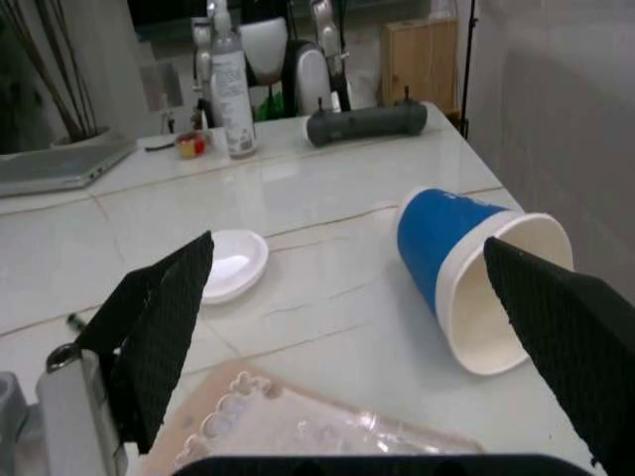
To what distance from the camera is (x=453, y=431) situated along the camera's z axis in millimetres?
196

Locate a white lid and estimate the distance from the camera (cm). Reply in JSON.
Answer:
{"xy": [230, 262], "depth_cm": 33.8}

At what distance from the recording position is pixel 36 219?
0.524m

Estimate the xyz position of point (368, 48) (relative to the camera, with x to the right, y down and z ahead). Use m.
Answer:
(0.364, -0.970, 2.148)

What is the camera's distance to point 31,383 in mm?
270

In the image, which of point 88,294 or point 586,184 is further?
point 586,184

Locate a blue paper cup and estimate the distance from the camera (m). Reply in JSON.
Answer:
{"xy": [465, 258], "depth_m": 0.206}

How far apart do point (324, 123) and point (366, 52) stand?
1792 mm

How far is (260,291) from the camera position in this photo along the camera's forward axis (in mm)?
320

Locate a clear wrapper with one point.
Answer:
(297,425)

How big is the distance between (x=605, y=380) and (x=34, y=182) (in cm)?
80.2

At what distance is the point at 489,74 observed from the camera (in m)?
1.567

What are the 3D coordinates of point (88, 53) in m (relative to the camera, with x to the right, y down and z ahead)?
(-1.650, -1.032, 2.325)

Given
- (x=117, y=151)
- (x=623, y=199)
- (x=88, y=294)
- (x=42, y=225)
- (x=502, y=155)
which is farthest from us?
(x=502, y=155)

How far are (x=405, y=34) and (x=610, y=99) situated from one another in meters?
1.179

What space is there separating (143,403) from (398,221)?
0.255m

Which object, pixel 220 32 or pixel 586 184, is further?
pixel 586 184

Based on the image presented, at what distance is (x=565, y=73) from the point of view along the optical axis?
3.358ft

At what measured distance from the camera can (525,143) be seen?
4.207ft

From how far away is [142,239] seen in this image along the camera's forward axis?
426 millimetres
